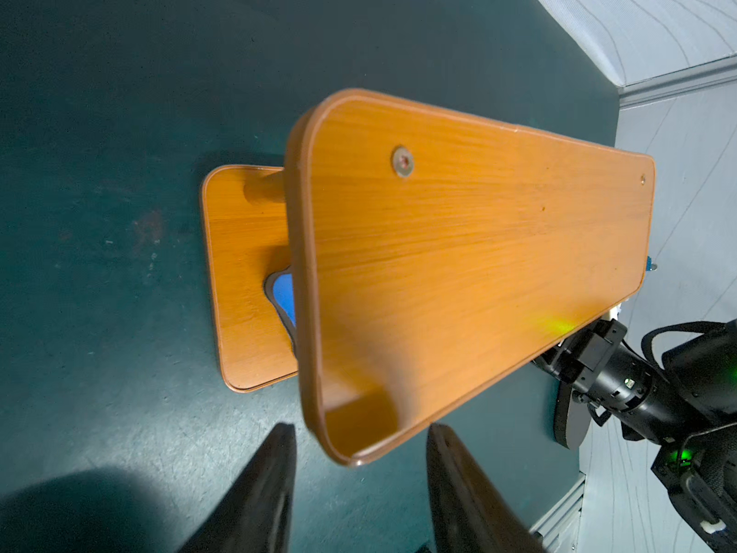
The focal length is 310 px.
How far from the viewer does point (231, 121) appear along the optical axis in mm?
184

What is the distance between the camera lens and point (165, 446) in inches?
7.28

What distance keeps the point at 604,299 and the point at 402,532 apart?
0.953 feet

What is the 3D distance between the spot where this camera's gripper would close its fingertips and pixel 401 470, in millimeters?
259

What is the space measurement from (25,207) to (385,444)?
0.185m

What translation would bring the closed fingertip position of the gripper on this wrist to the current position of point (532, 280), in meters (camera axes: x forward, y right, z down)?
(0.043, 0.074, -0.046)

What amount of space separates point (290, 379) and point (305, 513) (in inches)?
4.30

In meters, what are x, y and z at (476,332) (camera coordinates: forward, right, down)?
(0.116, 0.040, 0.019)

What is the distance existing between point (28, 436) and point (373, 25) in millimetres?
319

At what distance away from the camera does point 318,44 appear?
0.690 feet

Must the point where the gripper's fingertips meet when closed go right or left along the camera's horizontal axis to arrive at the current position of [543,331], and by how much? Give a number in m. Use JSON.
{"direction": "right", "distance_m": 0.086}

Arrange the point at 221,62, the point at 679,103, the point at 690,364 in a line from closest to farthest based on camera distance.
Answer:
the point at 221,62 → the point at 690,364 → the point at 679,103

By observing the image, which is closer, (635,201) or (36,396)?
(36,396)

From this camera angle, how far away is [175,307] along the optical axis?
0.179m

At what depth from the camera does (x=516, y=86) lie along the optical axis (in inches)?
14.22

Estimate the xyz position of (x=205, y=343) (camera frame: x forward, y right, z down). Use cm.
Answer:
(19.1, -10.1, 3.9)

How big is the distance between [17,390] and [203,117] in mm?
156

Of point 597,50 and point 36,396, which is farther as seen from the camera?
point 597,50

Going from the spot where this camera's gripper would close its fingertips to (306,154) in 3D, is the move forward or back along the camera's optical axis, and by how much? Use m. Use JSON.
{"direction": "back", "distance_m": 0.029}

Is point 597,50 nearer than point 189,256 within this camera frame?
No

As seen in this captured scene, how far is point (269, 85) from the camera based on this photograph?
194 millimetres

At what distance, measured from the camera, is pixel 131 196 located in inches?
6.31

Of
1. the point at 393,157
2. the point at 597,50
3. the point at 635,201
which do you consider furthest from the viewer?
the point at 597,50

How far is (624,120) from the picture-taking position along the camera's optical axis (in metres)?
0.575

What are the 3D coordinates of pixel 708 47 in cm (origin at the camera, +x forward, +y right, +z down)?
(44.8, 49.2, -31.1)

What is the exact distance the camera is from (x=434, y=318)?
100 millimetres

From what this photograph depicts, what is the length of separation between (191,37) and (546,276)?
0.221 m
